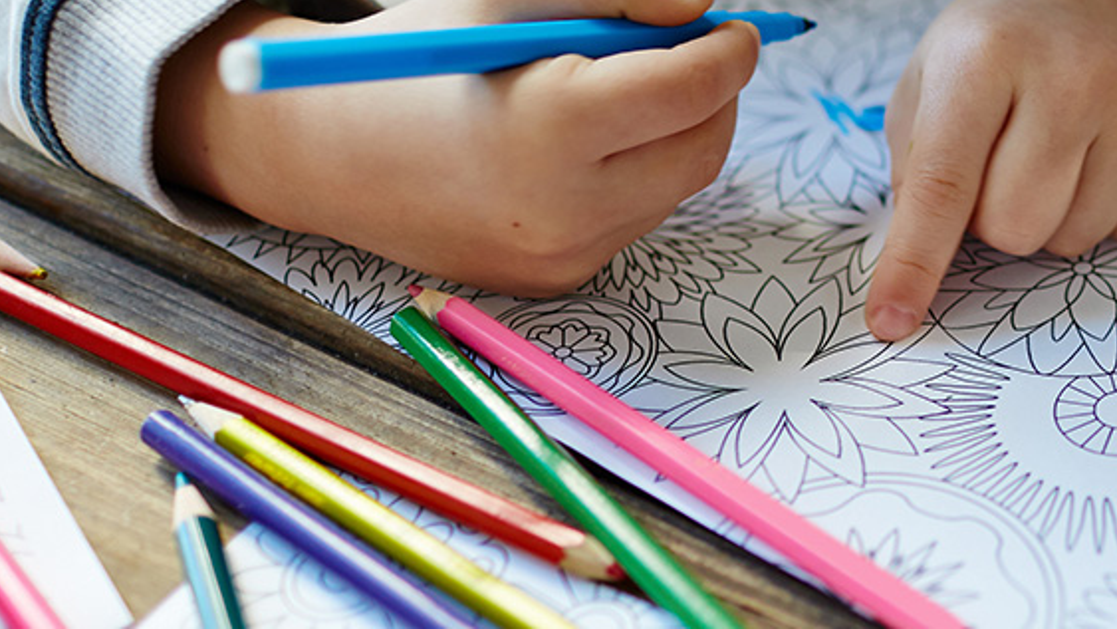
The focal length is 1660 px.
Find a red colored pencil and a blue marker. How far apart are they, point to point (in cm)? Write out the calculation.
Red colored pencil: pixel (300, 429), depth ≈ 34.6 cm
Blue marker: pixel (465, 46), depth ≈ 34.2 cm
Difference in the image plane ≈ 8.7 cm
Depth difference = 34.6 − 34.2 = 0.4 cm
Straight-line distance = √(difference in the image plane² + depth difference²) = √(8.7² + 0.4²) = 8.7 cm
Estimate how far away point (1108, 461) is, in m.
0.35
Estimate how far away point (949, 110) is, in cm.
40.3
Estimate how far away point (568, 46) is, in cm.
36.4
